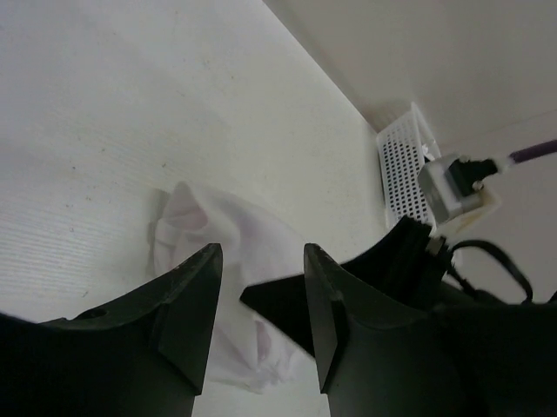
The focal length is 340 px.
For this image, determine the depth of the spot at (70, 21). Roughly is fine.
About 0.27 meters.
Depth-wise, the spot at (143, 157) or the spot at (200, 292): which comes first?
The closer one is the spot at (200, 292).
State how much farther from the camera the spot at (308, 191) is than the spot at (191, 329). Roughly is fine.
0.40 meters.
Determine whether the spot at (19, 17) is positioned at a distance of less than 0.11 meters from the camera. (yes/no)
No.
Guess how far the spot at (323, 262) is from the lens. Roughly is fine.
Depth: 0.11 meters.
